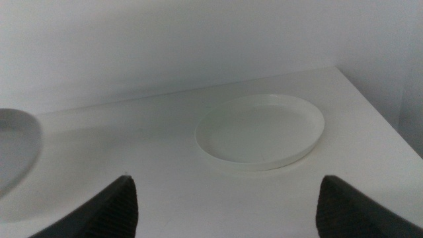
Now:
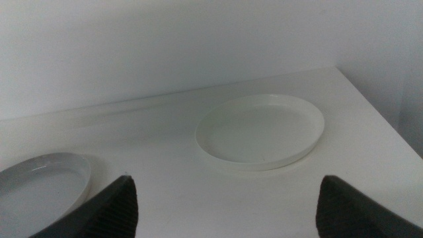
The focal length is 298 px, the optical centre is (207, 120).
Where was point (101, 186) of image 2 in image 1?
[100, 186]
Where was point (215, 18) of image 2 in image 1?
[214, 18]
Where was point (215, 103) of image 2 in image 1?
[214, 103]
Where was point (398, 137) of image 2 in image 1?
[398, 137]
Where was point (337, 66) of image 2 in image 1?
[337, 66]
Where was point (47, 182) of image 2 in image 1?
[46, 182]
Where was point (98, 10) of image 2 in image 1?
[97, 10]
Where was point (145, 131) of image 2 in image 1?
[144, 131]
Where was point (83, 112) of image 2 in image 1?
[83, 112]
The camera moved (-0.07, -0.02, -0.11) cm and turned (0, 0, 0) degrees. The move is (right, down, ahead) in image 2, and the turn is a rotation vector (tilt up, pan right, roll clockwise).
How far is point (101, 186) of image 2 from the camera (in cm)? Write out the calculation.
Match in image 1: (100, 186)
Lens distortion: small
Without the rotation = (100, 186) rotated by (0, 0, 0) degrees = (100, 186)
Parallax in x = 100 - 101 = -1 px, too small to triangulate
Depth by eye ≈ 41.2 cm
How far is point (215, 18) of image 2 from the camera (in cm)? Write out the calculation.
Match in image 1: (214, 18)
Lens distortion: small
Without the rotation = (214, 18) rotated by (0, 0, 0) degrees = (214, 18)
Parallax in x = 214 - 215 = -1 px, too small to triangulate
Depth by eye ≈ 56.1 cm
